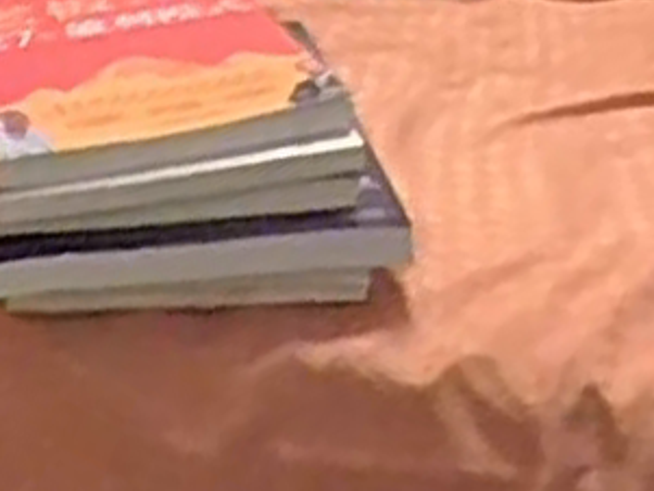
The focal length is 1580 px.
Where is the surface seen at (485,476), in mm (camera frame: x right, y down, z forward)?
(59, 86, 608)

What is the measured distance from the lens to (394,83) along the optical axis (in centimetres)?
84.9

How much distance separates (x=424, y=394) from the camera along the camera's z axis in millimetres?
605

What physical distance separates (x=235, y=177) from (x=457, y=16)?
0.417 meters

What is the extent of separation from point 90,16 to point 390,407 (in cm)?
24.3

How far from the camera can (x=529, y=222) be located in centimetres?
68.5

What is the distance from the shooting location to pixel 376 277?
630 millimetres

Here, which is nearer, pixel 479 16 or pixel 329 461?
pixel 329 461

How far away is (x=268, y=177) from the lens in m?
0.607

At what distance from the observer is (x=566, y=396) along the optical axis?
605mm

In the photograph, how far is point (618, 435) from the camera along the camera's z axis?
1.978 feet

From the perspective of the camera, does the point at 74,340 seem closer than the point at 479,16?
Yes

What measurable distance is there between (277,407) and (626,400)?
0.426ft

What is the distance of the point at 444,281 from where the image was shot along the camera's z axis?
25.26 inches

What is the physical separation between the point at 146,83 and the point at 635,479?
0.244 metres

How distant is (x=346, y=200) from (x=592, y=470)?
136mm

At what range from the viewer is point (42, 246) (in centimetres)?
59.6

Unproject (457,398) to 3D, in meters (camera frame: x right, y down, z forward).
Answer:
(0.048, 0.057, 0.606)

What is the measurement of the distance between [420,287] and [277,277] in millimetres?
59

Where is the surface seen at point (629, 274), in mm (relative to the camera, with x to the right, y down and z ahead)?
(119, 11, 646)
